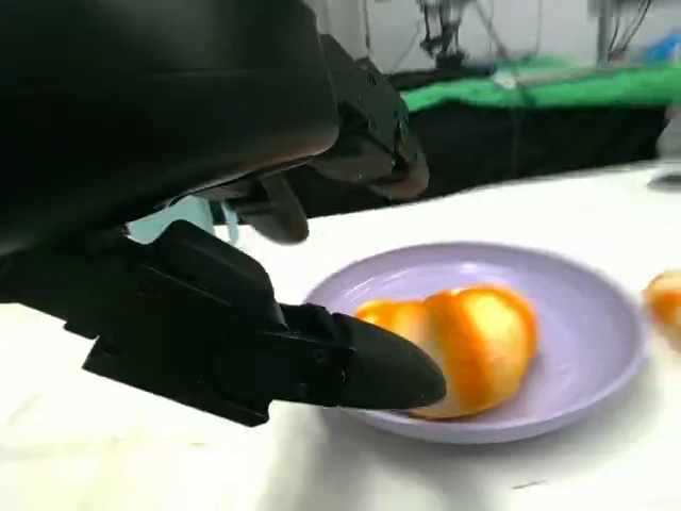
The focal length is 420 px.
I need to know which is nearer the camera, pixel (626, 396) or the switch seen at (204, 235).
I don't see any switch in this image.

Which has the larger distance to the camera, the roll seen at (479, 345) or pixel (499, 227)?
Pixel (499, 227), I'd say.

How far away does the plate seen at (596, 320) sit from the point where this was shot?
Approximately 9.4 inches.

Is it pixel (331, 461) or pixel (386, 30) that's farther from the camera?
Pixel (386, 30), by depth.

